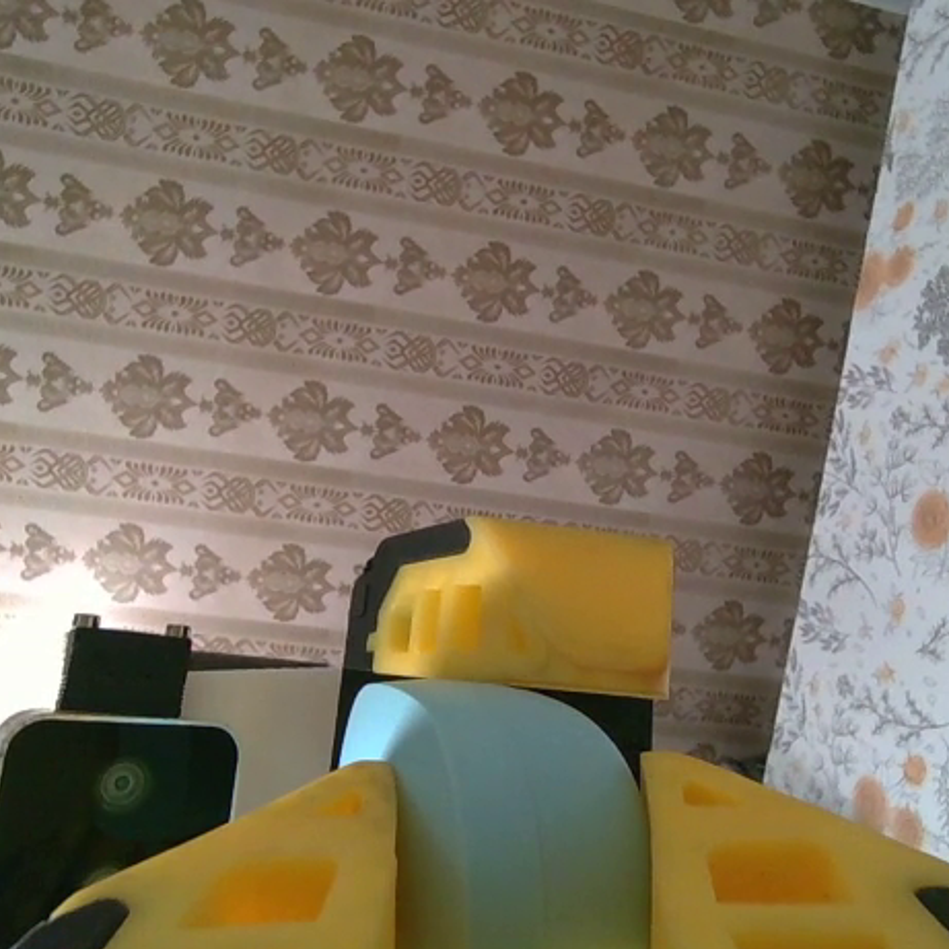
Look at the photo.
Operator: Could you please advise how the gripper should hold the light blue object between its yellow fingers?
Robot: Gently but firmly, from both sides
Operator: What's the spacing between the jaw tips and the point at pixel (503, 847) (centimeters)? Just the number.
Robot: 1.8
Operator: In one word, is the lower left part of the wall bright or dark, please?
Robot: Bright
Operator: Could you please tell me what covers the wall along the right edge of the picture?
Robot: Floral wallpaper
